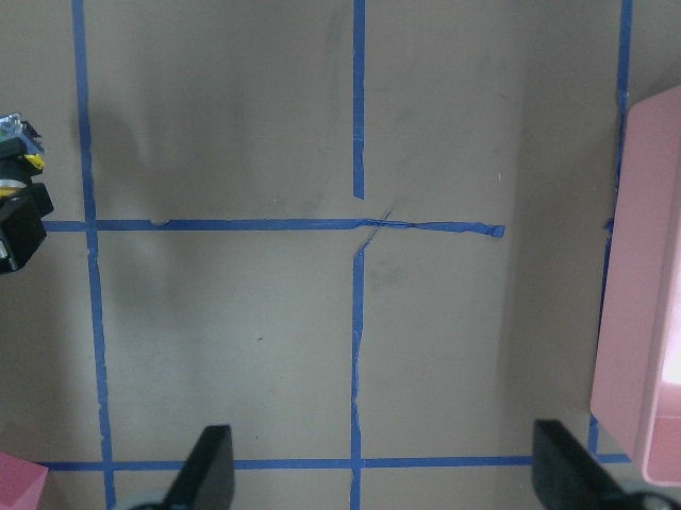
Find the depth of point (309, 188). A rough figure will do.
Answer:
Approx. 446 mm.
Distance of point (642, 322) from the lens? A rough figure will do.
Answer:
Approx. 402 mm.
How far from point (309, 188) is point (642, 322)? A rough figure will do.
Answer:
Approx. 301 mm.
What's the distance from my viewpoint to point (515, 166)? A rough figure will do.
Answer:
Approx. 448 mm.
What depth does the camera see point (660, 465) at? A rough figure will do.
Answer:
Approx. 408 mm.
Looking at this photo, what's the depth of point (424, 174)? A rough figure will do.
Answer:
Approx. 447 mm.
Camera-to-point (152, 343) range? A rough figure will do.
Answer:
Approx. 464 mm.
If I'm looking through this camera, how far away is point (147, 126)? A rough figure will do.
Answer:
Approx. 436 mm.
